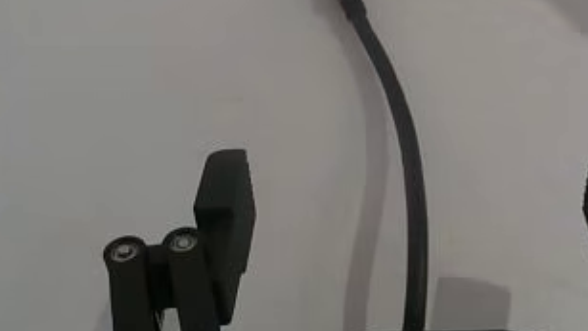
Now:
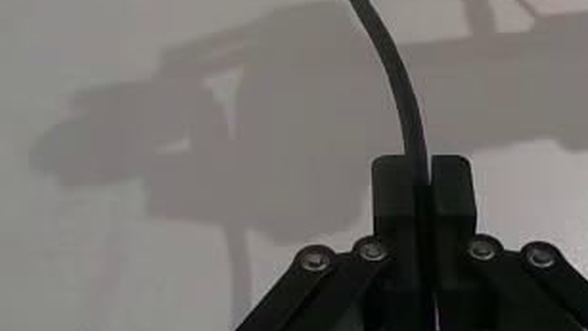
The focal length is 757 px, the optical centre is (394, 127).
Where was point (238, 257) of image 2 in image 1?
[424, 182]
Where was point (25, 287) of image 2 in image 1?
[179, 184]
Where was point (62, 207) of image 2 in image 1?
[227, 102]
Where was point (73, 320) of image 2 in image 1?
hidden
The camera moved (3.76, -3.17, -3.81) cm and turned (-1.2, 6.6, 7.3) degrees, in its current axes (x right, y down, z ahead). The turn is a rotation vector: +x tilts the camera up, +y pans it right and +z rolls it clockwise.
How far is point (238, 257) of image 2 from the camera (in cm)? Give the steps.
Match in image 1: (424, 182)
Lens distortion: small
Without the rotation = (424, 182) rotated by (1.2, -6.6, -7.3) degrees = (343, 167)
Shift in x = 343 - 238 = 105 px
Pixels from centre = 343 - 394 = -51 px
Depth = (focal length * move right - pixels from centre * move ahead) / shift = (757 * 3.76 - (-51) * (-3.81)) / 105 = (2846.32 - 194.31) / 105 = 2652.01 / 105 = 25.3 cm
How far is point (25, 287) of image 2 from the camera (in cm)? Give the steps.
Match in image 1: (179, 184)
Lens distortion: small
Without the rotation = (179, 184) rotated by (1.2, -6.6, -7.3) degrees = (90, 204)
Shift in y = 204 - 287 = -83 px
Pixels from centre = 204 - 127 = 77 px
Depth = (focal length * move down - pixels from centre * move ahead) / shift = (757 * (-3.17) - 77 * (-3.81)) / (-83) = (-2399.69 - (-293.37)) / (-83) = -2106.32 / (-83) = 25.4 cm
